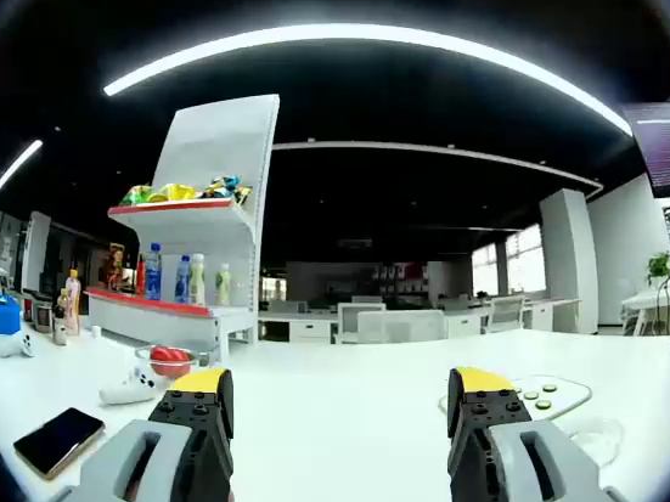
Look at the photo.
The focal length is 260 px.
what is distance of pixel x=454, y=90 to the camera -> 201.1 cm
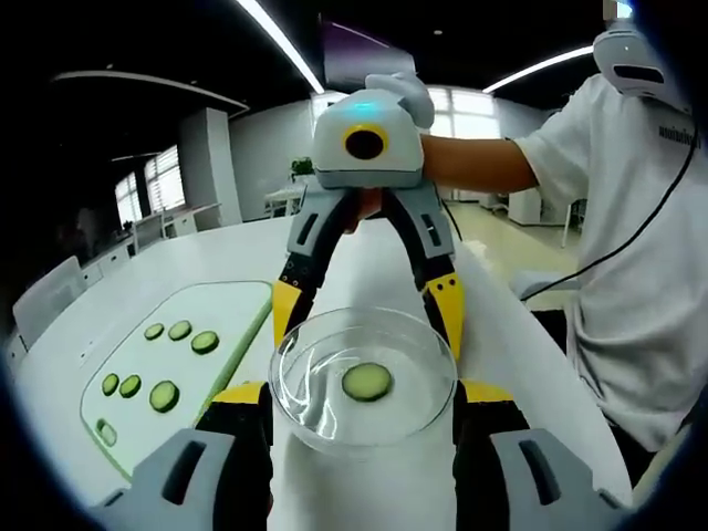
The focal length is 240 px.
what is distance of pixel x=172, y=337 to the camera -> 18.3 cm
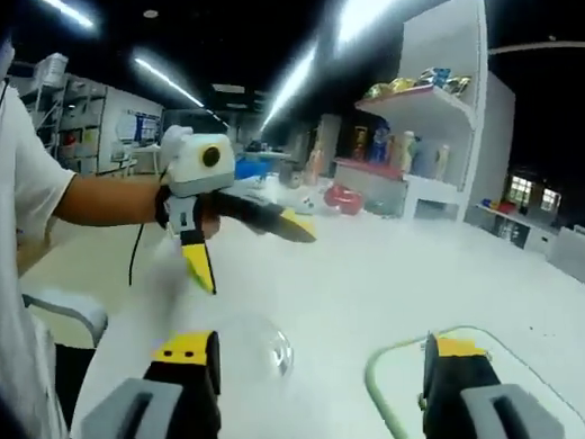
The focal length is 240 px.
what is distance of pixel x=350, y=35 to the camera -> 264.8 cm
